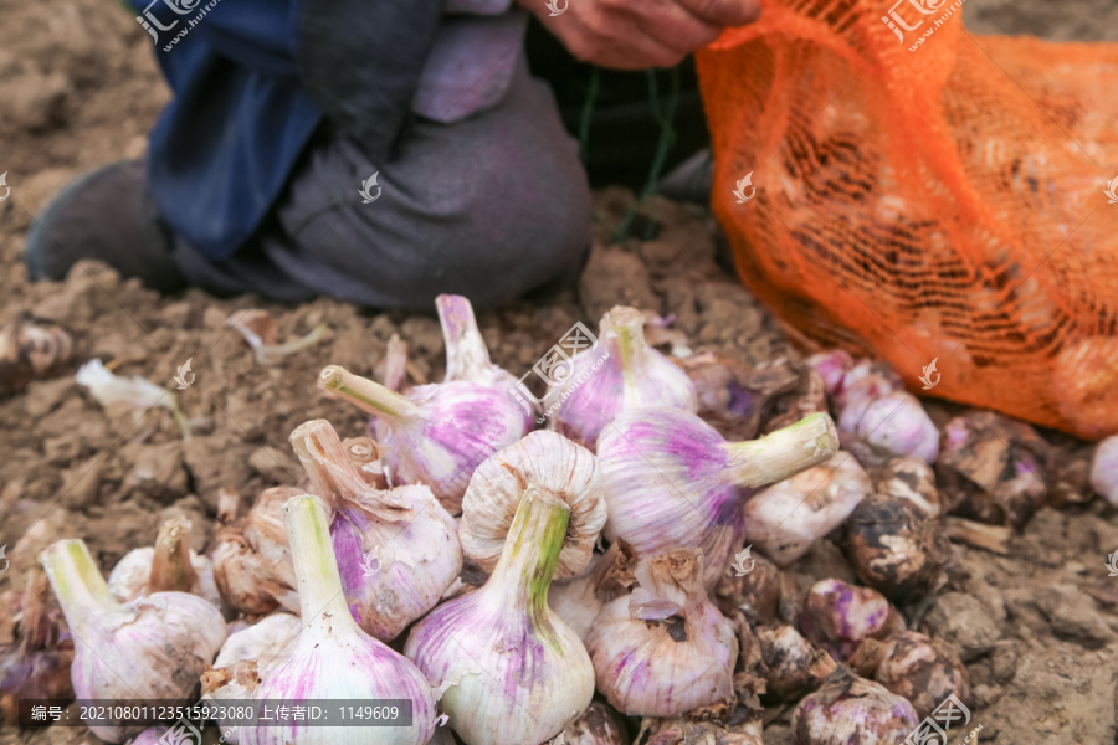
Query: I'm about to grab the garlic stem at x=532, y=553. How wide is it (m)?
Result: 0.020 metres
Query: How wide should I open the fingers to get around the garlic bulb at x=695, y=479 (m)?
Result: 0.070 metres
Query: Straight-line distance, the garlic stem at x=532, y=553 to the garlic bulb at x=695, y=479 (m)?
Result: 0.075 metres
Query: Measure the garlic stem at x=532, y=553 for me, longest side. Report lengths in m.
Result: 0.051 metres
